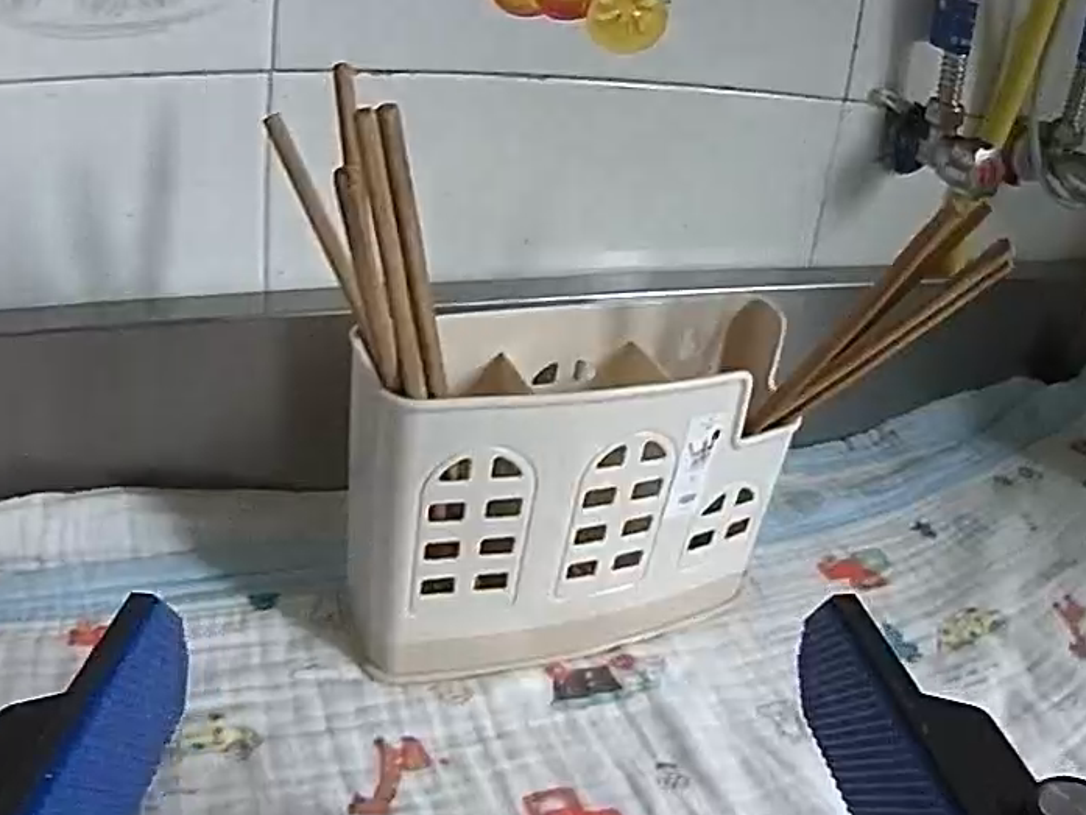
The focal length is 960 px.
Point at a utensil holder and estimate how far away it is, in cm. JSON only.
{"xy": [572, 516], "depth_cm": 37.6}
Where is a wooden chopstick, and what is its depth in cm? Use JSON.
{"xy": [988, 270], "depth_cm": 34.5}
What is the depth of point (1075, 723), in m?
0.385
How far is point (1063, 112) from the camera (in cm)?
57.4
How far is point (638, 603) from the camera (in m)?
0.422
